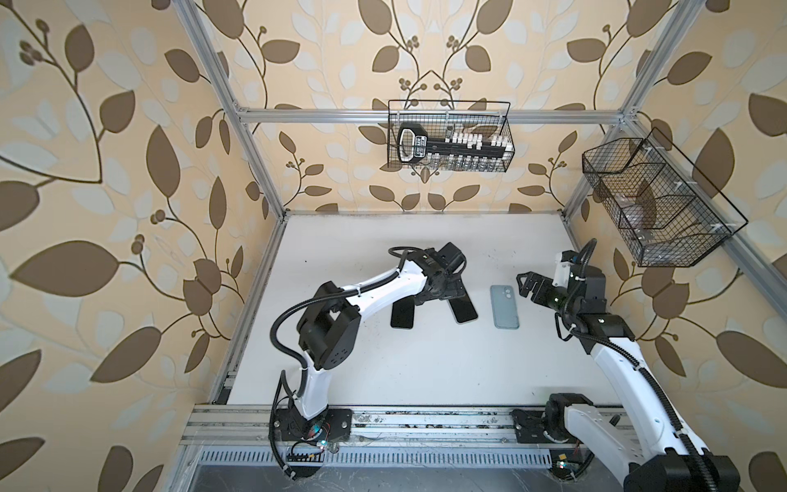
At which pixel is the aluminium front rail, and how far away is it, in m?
(215, 438), 0.742 m
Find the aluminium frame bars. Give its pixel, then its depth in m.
(244, 118), 0.942 m
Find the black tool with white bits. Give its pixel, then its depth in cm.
(414, 144), 84.8 cm
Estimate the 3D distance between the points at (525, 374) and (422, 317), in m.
0.328
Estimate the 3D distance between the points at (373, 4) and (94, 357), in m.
0.936
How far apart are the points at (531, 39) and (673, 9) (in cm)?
32.8
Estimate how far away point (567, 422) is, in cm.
63.3
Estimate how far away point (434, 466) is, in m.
0.706
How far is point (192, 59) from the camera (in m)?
0.778
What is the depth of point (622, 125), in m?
0.922
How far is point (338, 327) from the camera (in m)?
0.485
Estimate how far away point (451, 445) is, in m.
0.728
